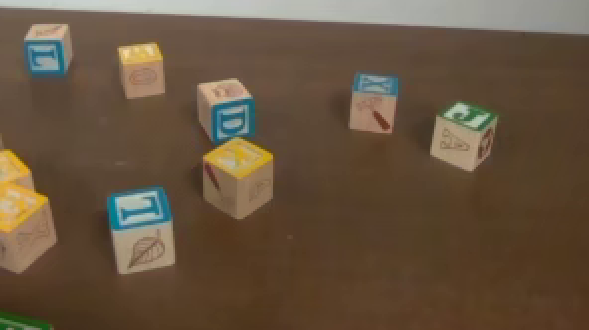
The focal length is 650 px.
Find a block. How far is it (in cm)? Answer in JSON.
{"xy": [239, 162], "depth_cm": 36.9}
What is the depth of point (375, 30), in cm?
60.4
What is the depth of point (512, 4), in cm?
59.8
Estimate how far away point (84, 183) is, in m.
0.398
